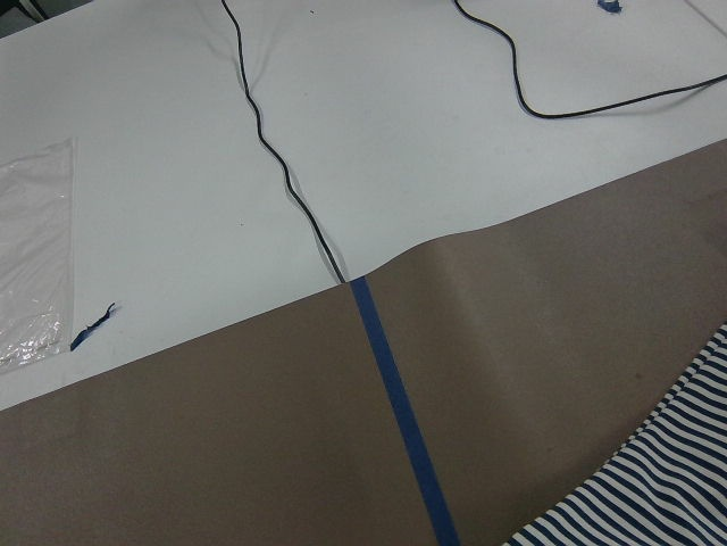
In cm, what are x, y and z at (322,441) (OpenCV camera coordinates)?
(-2.3, 9.1, 29.1)

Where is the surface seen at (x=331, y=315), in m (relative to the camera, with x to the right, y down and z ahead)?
(-0.020, 0.024, 0.327)

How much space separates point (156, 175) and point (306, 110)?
17.8 centimetres

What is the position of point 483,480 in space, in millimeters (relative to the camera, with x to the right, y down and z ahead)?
(60, 102, 264)

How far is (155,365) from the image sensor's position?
1.104ft

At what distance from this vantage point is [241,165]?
0.56 metres

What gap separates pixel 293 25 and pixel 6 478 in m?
0.57

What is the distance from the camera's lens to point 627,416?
0.871ft

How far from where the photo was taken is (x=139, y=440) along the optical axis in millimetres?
314

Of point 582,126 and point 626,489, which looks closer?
point 626,489

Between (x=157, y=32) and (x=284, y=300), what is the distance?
48.2 cm

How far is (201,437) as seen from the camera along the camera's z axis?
30.7 cm

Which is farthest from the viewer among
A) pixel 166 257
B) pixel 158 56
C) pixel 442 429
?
pixel 158 56

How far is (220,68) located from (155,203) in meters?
0.20

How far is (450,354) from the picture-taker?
0.981ft

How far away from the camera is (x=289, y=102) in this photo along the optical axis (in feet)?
1.94

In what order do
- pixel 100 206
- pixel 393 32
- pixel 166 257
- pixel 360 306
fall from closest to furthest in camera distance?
pixel 360 306
pixel 166 257
pixel 100 206
pixel 393 32

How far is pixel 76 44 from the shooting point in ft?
2.44

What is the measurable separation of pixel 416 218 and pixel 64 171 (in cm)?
42.4

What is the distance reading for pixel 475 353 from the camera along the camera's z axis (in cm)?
29.6

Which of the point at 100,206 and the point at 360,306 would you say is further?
the point at 100,206

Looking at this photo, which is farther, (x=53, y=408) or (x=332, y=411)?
(x=53, y=408)

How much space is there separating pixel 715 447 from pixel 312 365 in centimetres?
20.7
